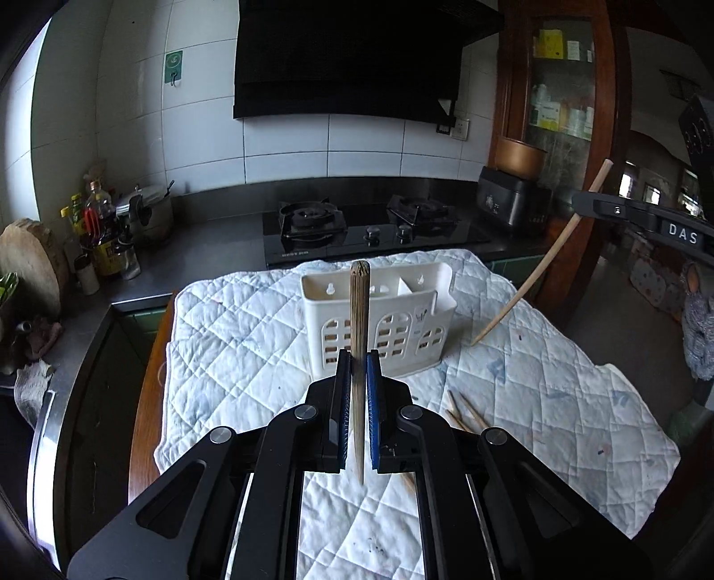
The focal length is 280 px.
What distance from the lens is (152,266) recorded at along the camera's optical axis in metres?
0.62

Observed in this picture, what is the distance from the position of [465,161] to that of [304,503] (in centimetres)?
140.9

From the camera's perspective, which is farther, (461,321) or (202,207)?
(202,207)

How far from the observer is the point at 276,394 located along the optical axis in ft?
1.08

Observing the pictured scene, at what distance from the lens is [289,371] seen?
36.5 centimetres

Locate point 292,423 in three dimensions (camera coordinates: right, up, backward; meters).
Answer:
(-0.020, -0.040, -0.073)

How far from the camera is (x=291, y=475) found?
0.178ft

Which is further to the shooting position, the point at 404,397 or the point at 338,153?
the point at 338,153

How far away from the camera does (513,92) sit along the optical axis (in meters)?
0.93

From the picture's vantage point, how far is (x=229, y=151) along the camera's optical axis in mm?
845

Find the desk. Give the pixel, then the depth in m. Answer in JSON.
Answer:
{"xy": [558, 402], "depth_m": 0.315}

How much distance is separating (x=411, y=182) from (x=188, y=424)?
116.6 cm

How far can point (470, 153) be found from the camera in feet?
3.83

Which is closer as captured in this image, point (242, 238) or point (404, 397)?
point (404, 397)

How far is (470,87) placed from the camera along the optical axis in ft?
3.17

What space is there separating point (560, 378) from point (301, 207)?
0.88 m

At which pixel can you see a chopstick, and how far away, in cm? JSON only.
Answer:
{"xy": [359, 321], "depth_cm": 11.5}

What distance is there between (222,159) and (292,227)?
1.418ft

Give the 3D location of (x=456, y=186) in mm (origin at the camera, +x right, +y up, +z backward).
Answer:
(465, 494, -1215)
